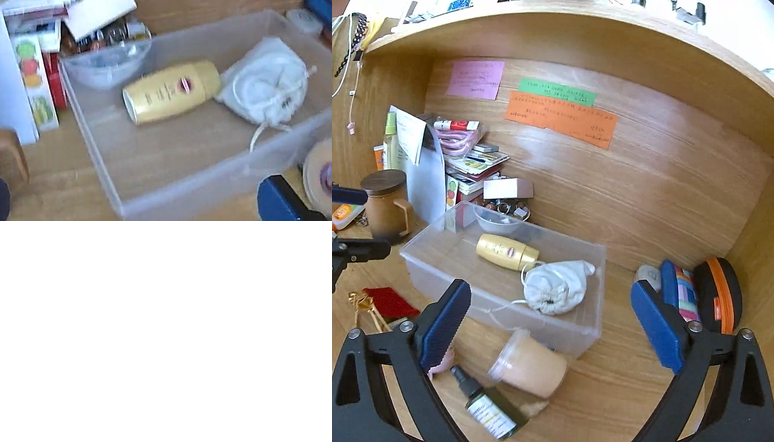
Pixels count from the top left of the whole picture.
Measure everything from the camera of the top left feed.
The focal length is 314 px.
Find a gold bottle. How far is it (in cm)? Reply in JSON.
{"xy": [171, 92], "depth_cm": 31.0}
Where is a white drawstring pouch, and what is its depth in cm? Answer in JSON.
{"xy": [268, 81], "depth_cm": 29.9}
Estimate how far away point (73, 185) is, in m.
0.27
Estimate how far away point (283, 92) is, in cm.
28.8
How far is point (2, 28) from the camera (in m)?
0.23
